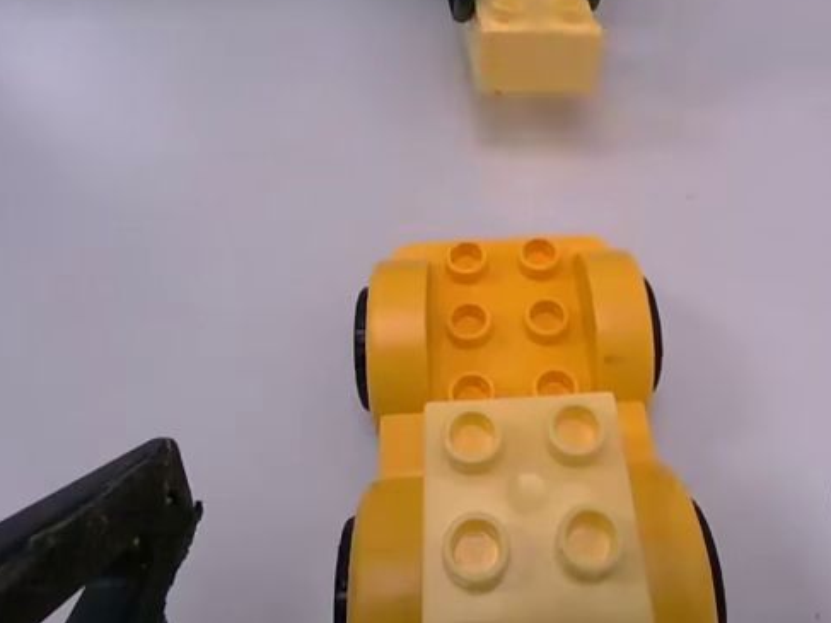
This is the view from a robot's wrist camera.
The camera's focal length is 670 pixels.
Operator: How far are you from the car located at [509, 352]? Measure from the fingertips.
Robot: around 0.043 m
